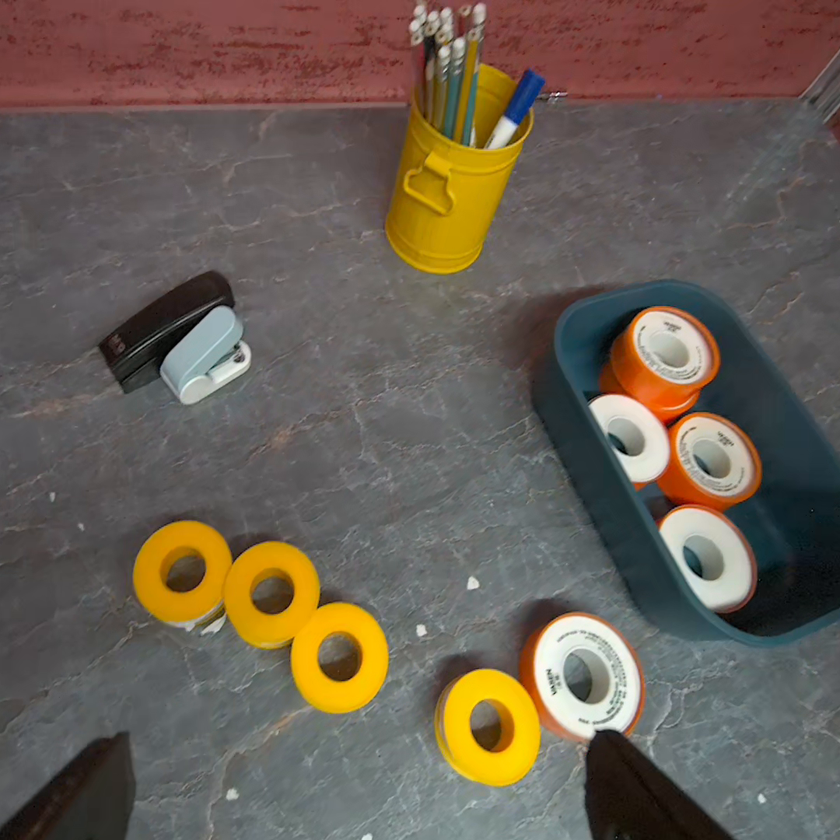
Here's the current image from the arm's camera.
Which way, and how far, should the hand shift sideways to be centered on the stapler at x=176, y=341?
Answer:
Maybe 0.127 m left.
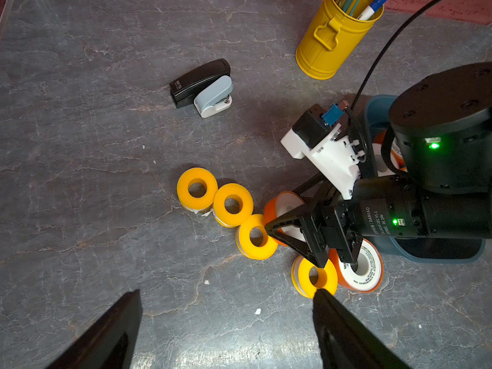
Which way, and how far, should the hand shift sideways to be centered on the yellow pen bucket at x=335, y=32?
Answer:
Maybe 0.175 m right.
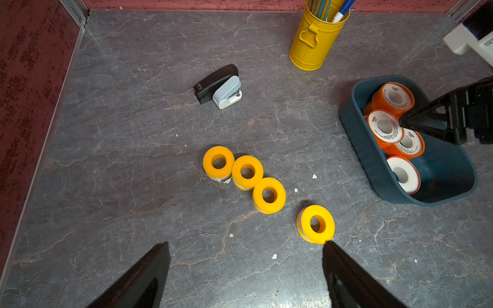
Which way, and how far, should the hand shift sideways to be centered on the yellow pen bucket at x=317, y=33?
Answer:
Maybe 0.151 m right.
